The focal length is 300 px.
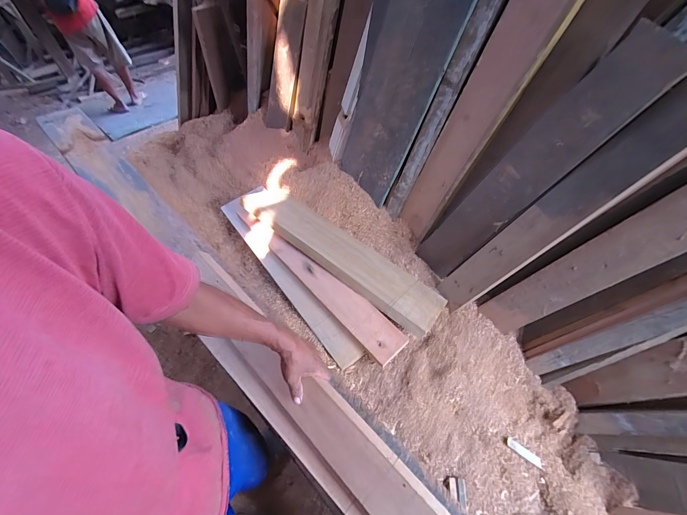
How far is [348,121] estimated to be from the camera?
1.216 meters

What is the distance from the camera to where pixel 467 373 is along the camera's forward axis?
872 millimetres

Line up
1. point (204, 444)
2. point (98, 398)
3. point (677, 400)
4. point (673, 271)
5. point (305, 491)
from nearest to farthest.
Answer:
point (98, 398) < point (204, 444) < point (673, 271) < point (677, 400) < point (305, 491)

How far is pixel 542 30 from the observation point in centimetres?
66.8

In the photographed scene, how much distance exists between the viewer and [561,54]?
2.221ft

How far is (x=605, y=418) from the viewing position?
0.833 m

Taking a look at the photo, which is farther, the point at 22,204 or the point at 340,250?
the point at 340,250

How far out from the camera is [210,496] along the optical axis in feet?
1.491

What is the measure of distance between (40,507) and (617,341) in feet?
3.351

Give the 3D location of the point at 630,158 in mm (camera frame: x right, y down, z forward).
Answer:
(561, -193, 595)

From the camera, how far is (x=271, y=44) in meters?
1.288

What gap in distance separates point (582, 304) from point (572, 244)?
16.1 cm

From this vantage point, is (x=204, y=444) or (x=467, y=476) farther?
(x=467, y=476)

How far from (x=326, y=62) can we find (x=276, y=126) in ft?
1.269

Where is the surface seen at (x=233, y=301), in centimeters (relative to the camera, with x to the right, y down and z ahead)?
(-18.8, 7.5, 51.9)

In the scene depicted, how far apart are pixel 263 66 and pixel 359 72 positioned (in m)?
0.488

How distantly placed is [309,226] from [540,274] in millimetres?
737

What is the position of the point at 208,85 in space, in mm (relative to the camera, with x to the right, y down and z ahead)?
(-742, -952, 1676)

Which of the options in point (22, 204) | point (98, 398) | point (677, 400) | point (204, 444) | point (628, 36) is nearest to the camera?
point (22, 204)

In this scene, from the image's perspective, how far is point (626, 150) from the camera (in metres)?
0.597

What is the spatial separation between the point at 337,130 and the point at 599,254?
1.037 meters

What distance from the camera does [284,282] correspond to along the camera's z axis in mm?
1035
